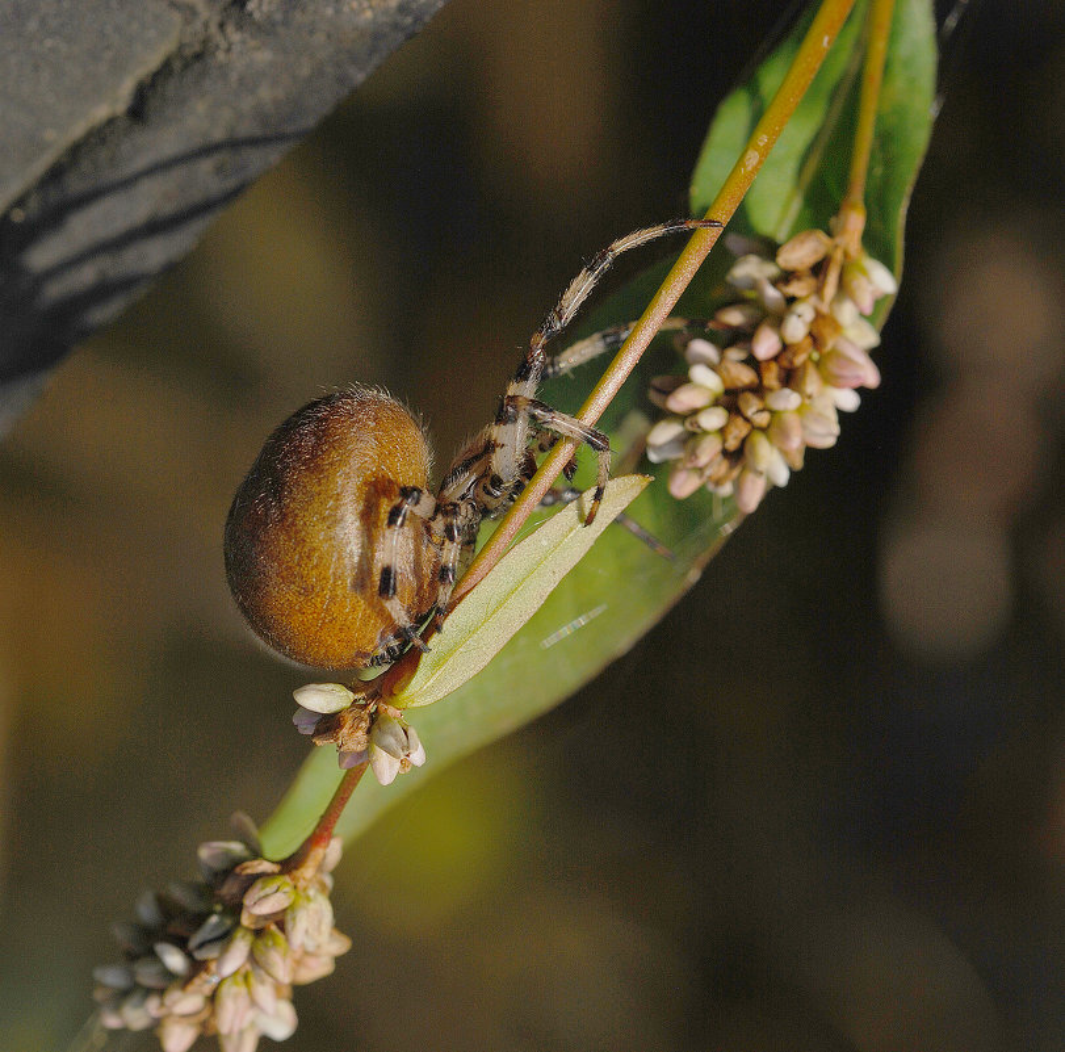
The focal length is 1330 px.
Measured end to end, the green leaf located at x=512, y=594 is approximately 16 millimeters.
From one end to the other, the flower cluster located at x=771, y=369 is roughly 16 millimeters.
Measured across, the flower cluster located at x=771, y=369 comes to 8 millimeters.
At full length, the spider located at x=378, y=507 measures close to 32 millimeters.
